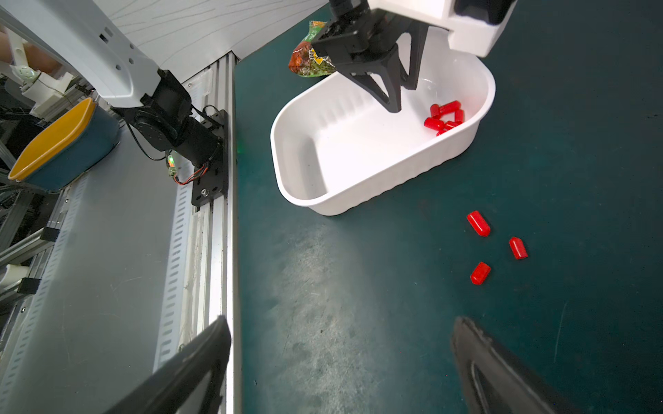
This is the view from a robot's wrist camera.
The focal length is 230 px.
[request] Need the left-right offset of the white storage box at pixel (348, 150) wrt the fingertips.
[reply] Right by 1.6 cm.
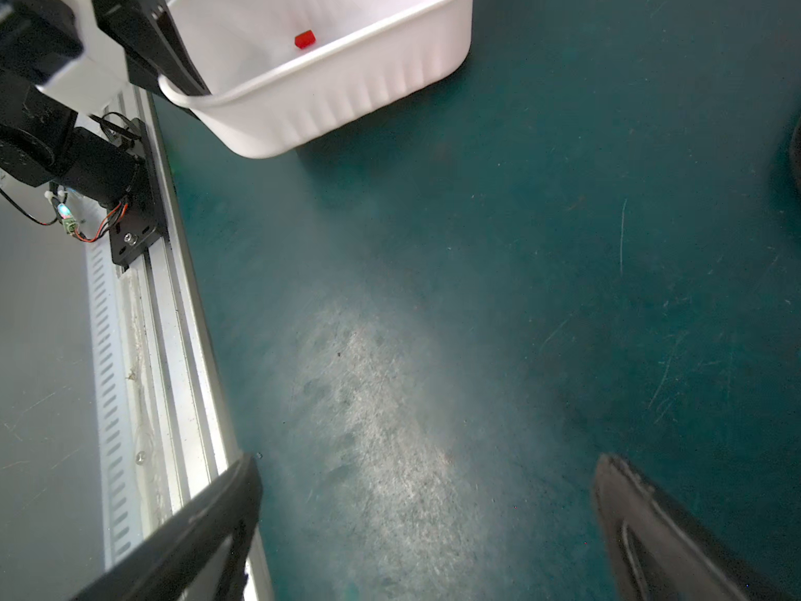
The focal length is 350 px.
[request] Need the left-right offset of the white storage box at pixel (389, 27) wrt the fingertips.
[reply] Left by 2.3 cm.
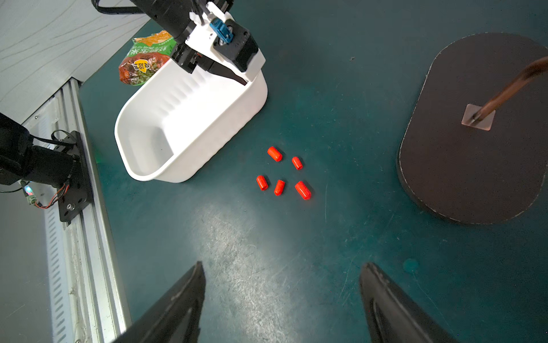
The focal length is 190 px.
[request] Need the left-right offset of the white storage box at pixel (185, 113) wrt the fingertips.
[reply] Left by 18.8 cm.
